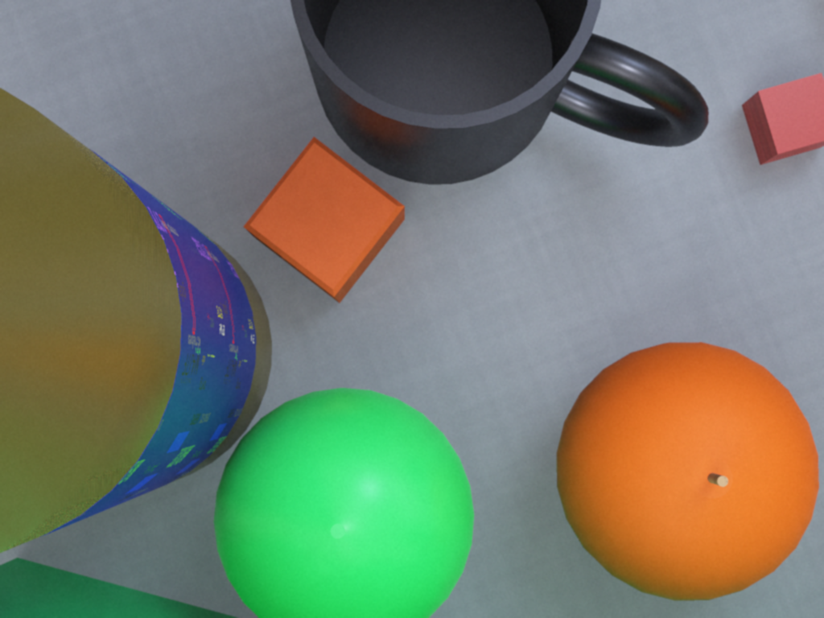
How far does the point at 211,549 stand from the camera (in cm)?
37.1

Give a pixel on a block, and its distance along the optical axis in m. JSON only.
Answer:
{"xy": [787, 118], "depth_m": 0.360}

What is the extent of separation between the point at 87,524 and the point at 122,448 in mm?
179

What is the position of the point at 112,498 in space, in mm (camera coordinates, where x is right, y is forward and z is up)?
(-54, 237, -34)

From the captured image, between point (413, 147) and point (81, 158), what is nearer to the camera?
point (81, 158)

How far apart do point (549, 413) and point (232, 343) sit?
0.383 ft

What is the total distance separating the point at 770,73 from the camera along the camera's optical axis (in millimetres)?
379

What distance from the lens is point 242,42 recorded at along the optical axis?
1.244 feet

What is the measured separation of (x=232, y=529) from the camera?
318 mm

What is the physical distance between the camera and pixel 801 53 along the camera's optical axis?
38.0 centimetres

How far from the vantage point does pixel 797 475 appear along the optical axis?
318 mm

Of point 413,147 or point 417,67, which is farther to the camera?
point 417,67

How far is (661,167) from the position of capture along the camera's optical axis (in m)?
0.378

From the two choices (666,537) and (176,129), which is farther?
(176,129)

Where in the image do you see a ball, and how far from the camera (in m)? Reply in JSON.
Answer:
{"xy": [344, 510], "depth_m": 0.306}

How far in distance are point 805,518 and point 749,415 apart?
0.032 m

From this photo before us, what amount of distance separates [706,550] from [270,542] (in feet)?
0.341

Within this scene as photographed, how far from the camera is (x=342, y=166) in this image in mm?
347

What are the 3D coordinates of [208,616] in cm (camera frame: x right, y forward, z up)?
(-5.6, 36.1, -8.5)
